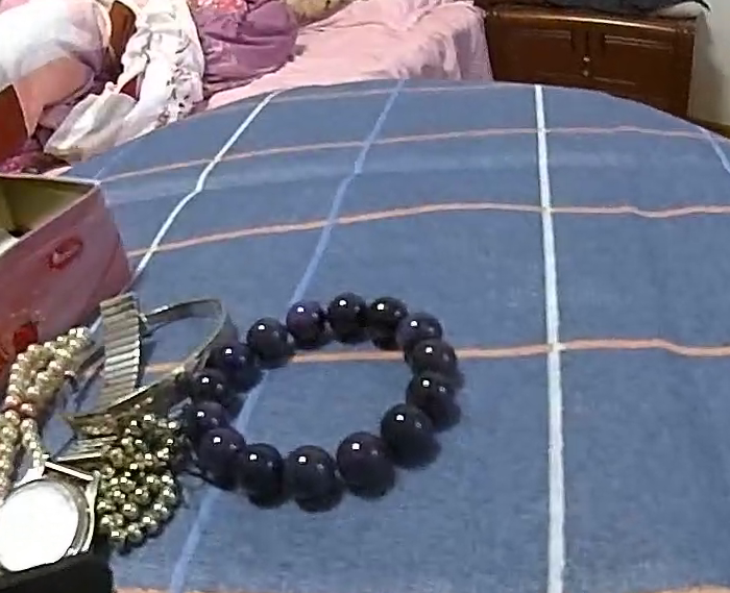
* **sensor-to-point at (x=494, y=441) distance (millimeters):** 164
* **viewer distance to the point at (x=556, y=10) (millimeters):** 1532
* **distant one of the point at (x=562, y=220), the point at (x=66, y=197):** point at (x=66, y=197)
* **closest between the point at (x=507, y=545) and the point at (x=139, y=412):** point at (x=507, y=545)
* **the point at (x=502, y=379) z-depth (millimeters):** 182
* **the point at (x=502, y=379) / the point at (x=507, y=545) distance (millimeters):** 58
